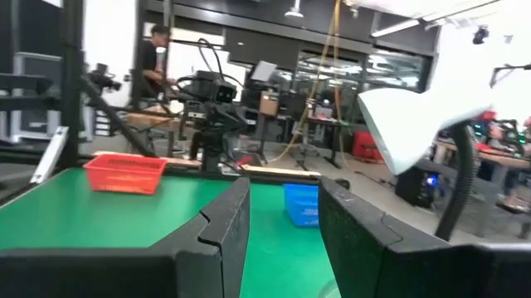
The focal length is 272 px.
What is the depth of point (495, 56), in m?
4.10
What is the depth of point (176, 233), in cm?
6.3
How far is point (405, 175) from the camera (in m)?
3.47
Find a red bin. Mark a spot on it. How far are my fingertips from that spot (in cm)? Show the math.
Where the fingertips would meet: pixel (289, 192), depth ≈ 10.9 cm
Red bin: pixel (127, 173), depth ≈ 56.9 cm
Ahead = object depth - fingertip depth = 56.9 - 10.9 = 46.0 cm
Right of the fingertips ≈ -29.8 cm
Down from the fingertips ≈ 3.8 cm
Straight-line distance = sqrt(ahead^2 + right^2 + down^2) = sqrt(46.0^2 + (-29.8)^2 + 3.8^2) = 54.9 cm
